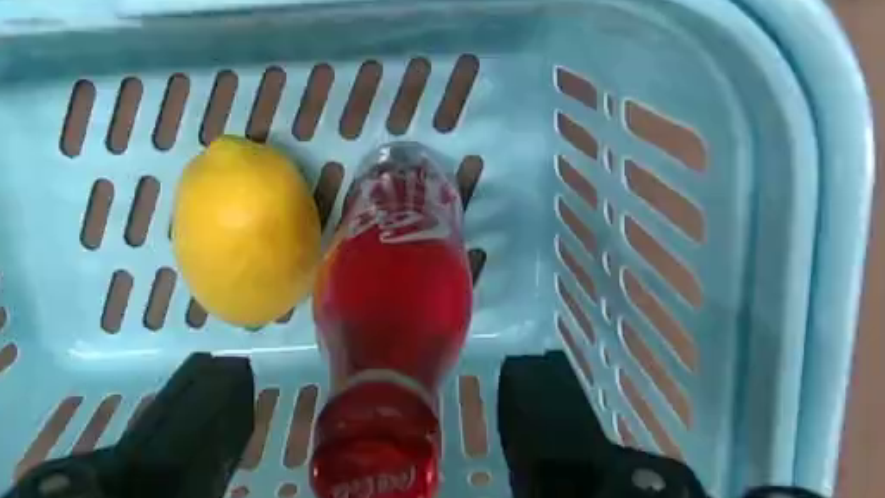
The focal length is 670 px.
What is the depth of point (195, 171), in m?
0.270
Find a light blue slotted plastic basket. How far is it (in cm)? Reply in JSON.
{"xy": [763, 138], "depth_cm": 13.8}
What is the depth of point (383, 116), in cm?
30.7
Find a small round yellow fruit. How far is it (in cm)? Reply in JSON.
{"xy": [245, 230], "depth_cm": 26.3}
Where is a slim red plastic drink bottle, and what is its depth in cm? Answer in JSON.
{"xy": [389, 319], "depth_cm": 18.3}
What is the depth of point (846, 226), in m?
0.133
